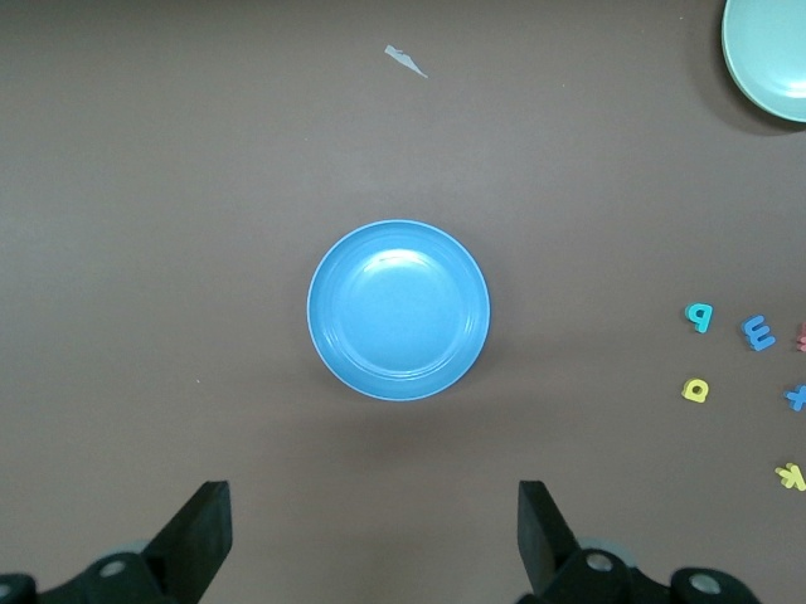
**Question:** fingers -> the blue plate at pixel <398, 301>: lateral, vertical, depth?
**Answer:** You'd move 0.0 inches to the right, 1.4 inches up and 15.3 inches forward.

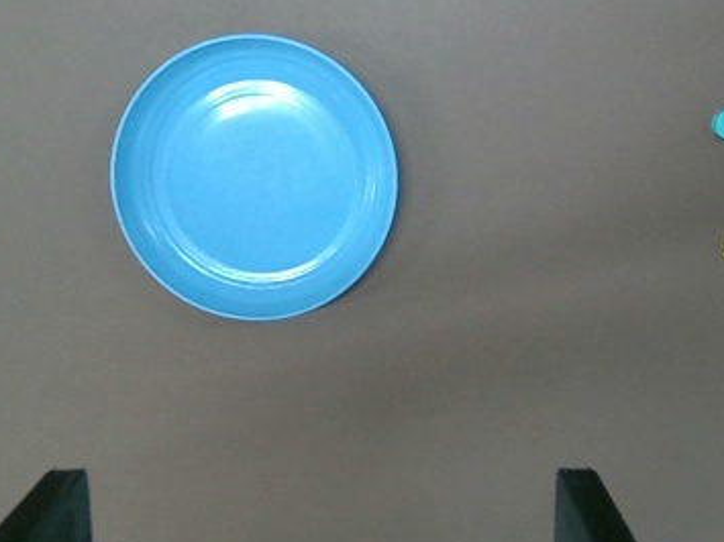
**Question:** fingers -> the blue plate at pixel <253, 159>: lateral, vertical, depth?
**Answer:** You'd move 3.0 inches to the left, 1.9 inches up and 15.9 inches forward.

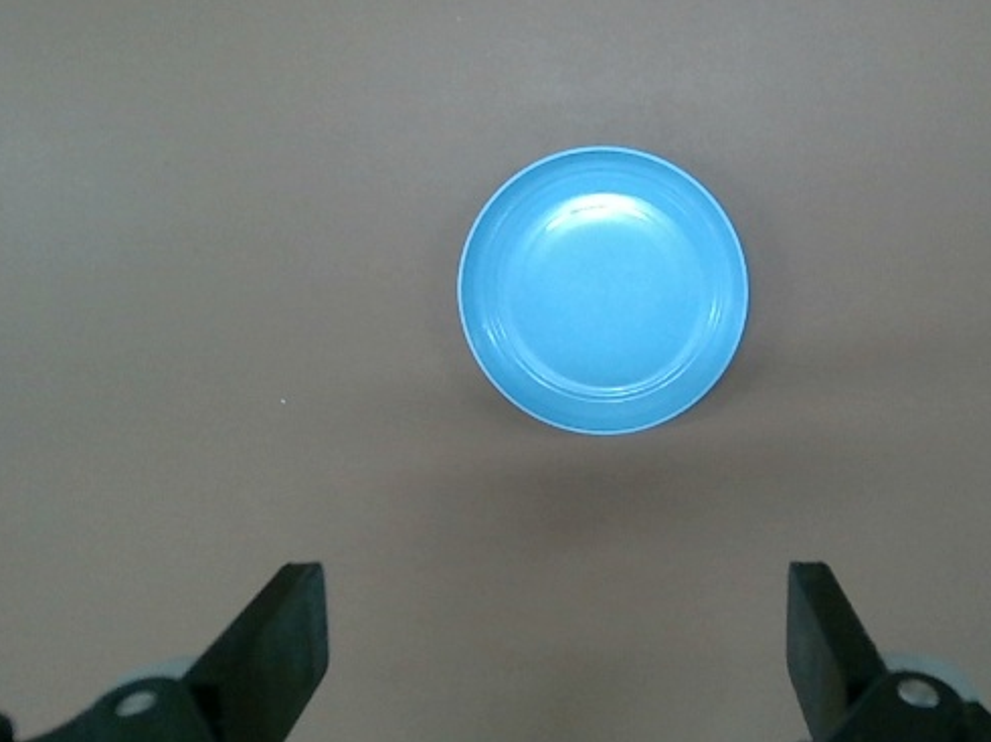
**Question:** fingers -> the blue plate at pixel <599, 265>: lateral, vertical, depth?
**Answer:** You'd move 0.1 inches to the right, 1.6 inches up and 15.6 inches forward.

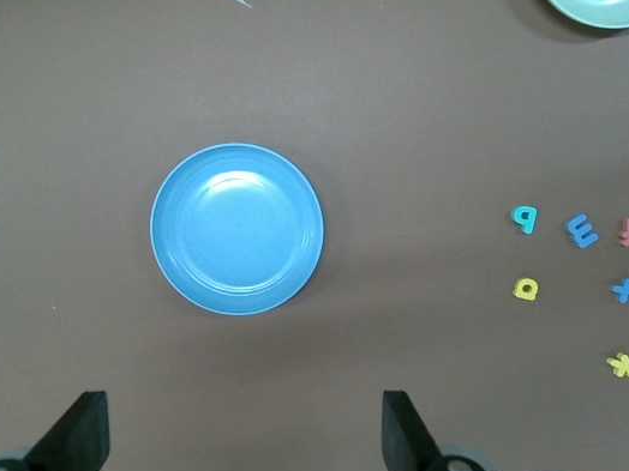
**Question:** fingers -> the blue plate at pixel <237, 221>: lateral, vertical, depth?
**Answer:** You'd move 1.4 inches to the left, 1.3 inches up and 15.4 inches forward.

